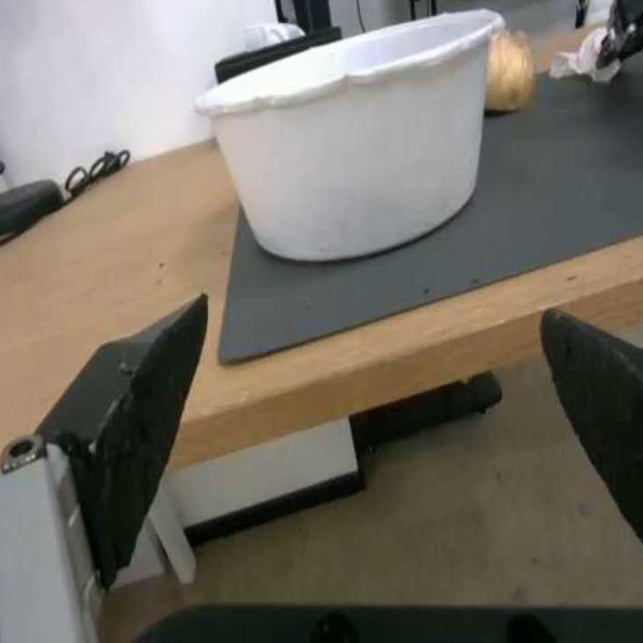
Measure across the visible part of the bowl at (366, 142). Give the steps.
Physical size ≈ 17.5 cm
Opposite edges: (236, 188), (484, 102)
Apparent size = √((484 − 236)² + (188 − 102)²) = 262 px
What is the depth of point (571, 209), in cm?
28.5
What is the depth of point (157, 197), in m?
0.558
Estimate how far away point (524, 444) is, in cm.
117.5
